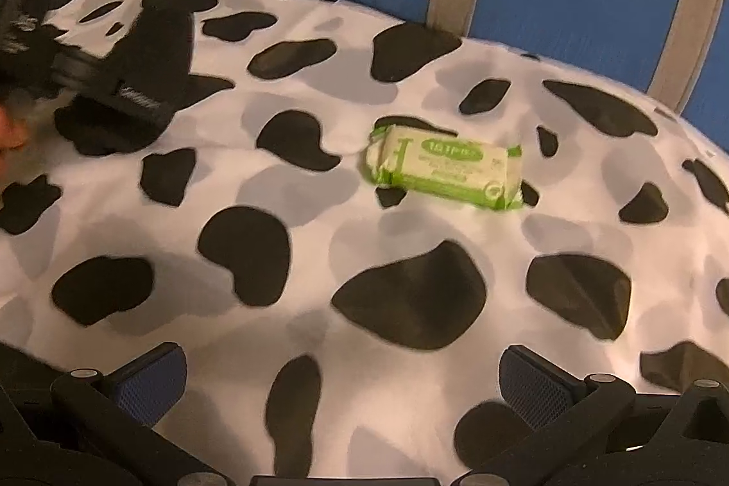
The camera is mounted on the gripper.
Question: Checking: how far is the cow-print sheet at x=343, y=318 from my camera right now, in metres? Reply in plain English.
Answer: The estimated depth of the cow-print sheet at x=343, y=318 from the camera is 0.245 metres.

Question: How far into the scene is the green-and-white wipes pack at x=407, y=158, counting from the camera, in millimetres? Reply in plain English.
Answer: In camera coordinates, the green-and-white wipes pack at x=407, y=158 has a depth of 311 millimetres.

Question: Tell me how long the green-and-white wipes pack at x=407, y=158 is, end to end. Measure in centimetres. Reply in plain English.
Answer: The real-world length of the green-and-white wipes pack at x=407, y=158 comes to approximately 10.8 centimetres.

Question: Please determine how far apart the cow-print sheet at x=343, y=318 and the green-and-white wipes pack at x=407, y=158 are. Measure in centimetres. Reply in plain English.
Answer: The segment joining the cow-print sheet at x=343, y=318 and the green-and-white wipes pack at x=407, y=158 has a length of 12.1 centimetres.

